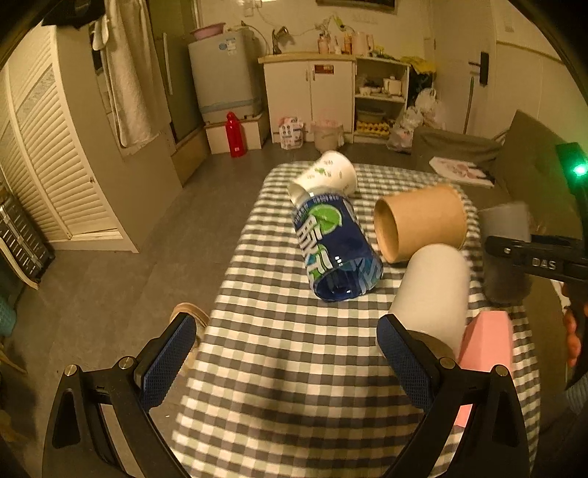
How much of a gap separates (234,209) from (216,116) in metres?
1.003

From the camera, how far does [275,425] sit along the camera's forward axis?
0.459 ft

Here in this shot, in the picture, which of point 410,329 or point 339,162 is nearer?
point 410,329

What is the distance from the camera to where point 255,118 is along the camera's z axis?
5.248 ft

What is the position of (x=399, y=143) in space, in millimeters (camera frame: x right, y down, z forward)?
(938, -888, 1533)

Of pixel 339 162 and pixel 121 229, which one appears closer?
pixel 339 162

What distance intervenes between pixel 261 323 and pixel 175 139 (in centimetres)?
162.3

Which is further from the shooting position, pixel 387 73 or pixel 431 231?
pixel 387 73

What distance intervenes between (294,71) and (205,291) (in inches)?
65.82

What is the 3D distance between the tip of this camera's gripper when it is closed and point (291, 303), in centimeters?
9.0

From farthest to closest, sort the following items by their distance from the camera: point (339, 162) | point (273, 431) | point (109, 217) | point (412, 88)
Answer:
1. point (412, 88)
2. point (109, 217)
3. point (339, 162)
4. point (273, 431)

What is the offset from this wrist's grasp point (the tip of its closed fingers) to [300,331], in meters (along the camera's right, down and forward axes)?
(0.014, 0.038, 0.067)

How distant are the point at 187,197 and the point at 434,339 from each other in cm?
148.7

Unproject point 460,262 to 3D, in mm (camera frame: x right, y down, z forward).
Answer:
(152, 9, 153)

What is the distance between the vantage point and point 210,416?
0.474ft

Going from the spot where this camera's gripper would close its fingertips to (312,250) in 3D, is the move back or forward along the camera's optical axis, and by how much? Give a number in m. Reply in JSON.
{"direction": "forward", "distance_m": 0.068}

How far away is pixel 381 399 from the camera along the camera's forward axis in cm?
14.5

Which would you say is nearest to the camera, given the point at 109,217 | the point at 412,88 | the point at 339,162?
the point at 339,162

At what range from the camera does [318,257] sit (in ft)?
0.612

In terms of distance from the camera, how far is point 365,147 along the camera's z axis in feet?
5.481

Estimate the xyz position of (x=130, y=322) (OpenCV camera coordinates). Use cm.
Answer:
(-64.8, 29.7, 75.3)

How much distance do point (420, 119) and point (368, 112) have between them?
46.5cm

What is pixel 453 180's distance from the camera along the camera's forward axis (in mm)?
725

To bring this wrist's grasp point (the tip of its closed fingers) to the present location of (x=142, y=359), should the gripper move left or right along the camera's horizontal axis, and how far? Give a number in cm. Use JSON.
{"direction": "left", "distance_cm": 5.5}

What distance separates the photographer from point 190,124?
58.83 inches

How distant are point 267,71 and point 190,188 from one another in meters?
1.104

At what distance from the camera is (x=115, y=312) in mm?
783
